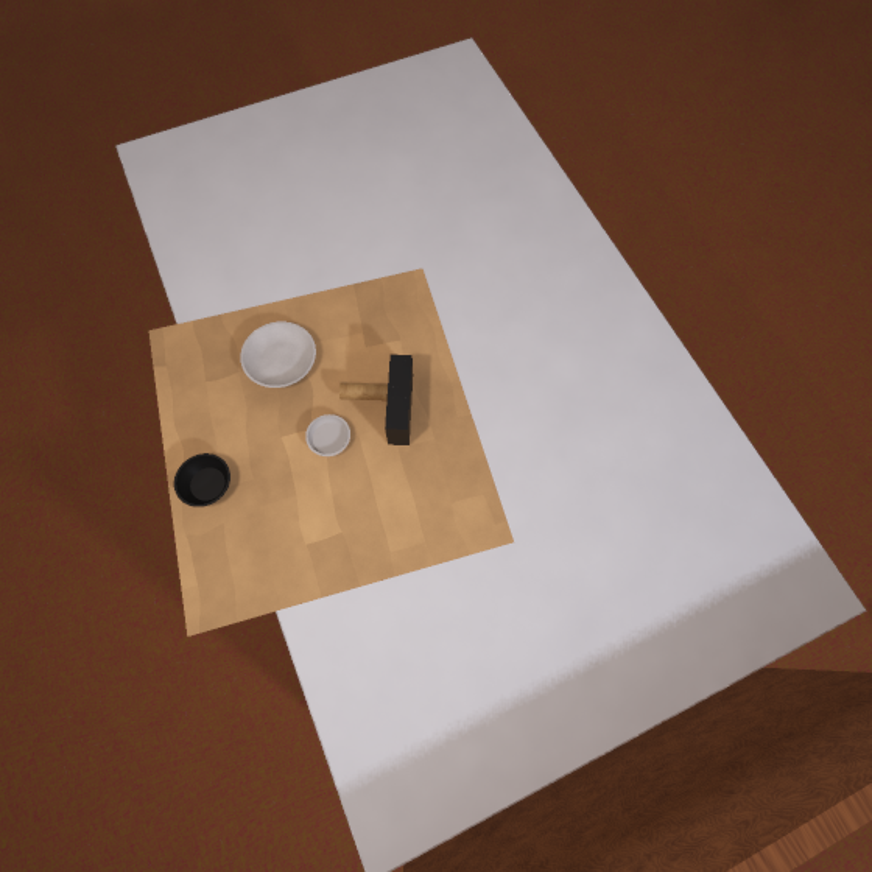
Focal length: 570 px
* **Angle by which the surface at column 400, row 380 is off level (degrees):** 0 degrees
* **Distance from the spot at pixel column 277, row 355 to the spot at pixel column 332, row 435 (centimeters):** 12.8 cm
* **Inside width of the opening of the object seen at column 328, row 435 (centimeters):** 4.7 cm
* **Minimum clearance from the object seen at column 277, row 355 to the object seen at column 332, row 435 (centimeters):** 5.2 cm
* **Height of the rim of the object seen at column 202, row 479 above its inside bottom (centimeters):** 1.7 cm
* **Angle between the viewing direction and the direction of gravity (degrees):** 21 degrees
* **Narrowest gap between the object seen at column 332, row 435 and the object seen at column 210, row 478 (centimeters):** 8.9 cm
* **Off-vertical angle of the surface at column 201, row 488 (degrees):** 89 degrees
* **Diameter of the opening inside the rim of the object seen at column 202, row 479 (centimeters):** 5.6 cm
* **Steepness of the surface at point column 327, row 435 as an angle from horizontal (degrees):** 0 degrees
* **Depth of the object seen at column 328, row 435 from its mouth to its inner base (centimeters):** 1.0 cm
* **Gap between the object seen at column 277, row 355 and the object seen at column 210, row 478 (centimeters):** 9.7 cm
